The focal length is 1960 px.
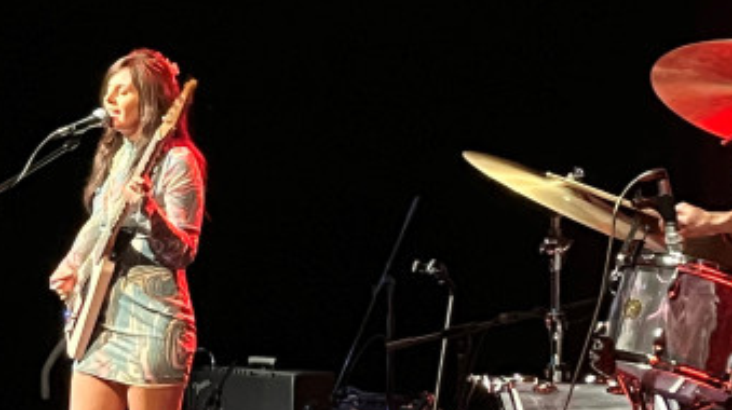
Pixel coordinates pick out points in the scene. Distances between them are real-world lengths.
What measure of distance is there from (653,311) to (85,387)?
1663 mm

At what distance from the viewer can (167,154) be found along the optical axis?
5684 millimetres

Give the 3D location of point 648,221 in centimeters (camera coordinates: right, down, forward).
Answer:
(76, 4, 526)

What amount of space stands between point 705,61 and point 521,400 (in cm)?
137

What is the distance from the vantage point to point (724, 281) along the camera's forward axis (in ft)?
16.7

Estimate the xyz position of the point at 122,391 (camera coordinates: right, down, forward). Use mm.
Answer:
(-706, 540, 5686)

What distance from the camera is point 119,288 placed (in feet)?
18.4

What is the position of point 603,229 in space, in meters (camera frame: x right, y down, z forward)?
(0.65, 0.07, 5.33)

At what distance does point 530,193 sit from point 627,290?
374 mm

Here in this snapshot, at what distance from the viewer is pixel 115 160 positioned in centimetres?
579

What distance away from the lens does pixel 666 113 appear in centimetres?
941

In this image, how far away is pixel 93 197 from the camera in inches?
231

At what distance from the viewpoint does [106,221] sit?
5647 mm

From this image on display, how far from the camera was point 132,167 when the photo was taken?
5.69 meters

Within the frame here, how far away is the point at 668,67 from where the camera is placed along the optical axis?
480 centimetres
